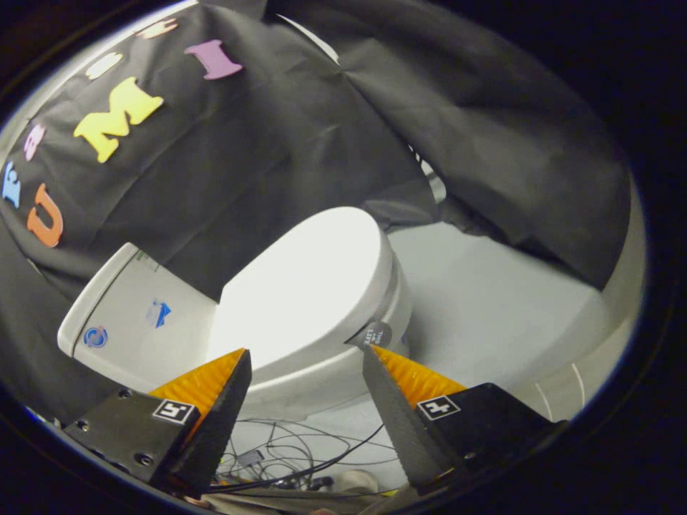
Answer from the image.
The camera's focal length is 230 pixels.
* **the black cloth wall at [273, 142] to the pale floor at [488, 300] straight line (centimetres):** 101.9
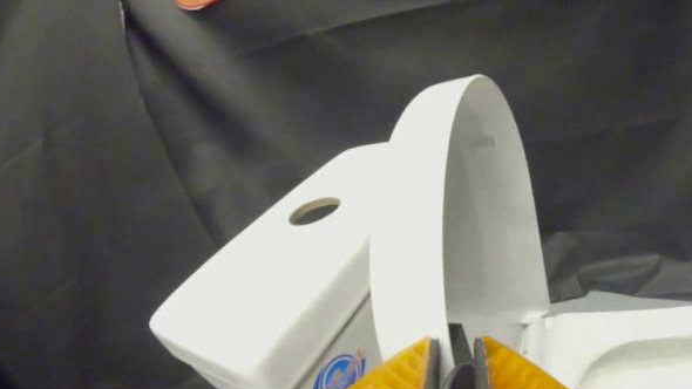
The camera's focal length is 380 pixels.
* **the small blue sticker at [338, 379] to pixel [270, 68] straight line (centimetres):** 89.6
